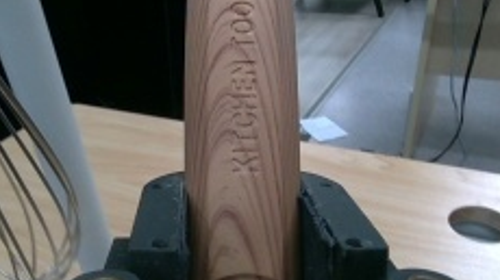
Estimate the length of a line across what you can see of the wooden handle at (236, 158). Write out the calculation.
Actual size ~ 2.3 cm
Edge pixels: (185, 158), (298, 158)
Size in the image = 298 - 185 = 113 px
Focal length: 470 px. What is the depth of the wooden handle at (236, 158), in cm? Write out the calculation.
Distance from the camera = focal length * actual size / size in the image = 470 * 2.3 / 113 = 9.6 cm
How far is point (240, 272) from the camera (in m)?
0.090
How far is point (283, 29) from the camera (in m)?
0.102
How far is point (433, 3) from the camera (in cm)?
129.8
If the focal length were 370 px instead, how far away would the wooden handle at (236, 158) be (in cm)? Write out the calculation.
Distance from the camera = focal length * actual size / size in the image = 370 * 2.3 / 113 = 7.5 cm
